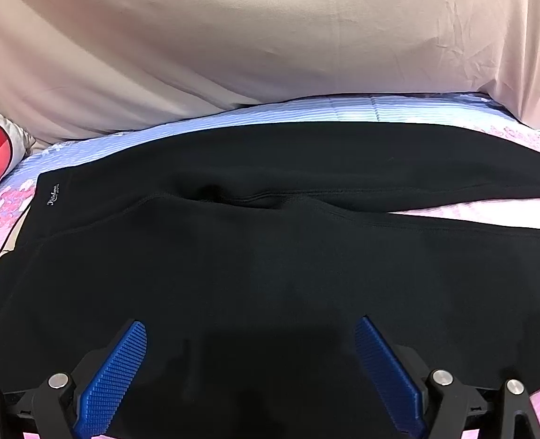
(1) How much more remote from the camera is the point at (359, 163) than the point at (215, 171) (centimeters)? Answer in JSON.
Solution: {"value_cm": 3.9}
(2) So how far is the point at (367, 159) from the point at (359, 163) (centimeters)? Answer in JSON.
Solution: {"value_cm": 1.3}
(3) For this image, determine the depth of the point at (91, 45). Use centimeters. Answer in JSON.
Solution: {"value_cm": 29.7}
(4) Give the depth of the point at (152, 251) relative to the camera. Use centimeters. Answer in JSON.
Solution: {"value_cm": 22.2}
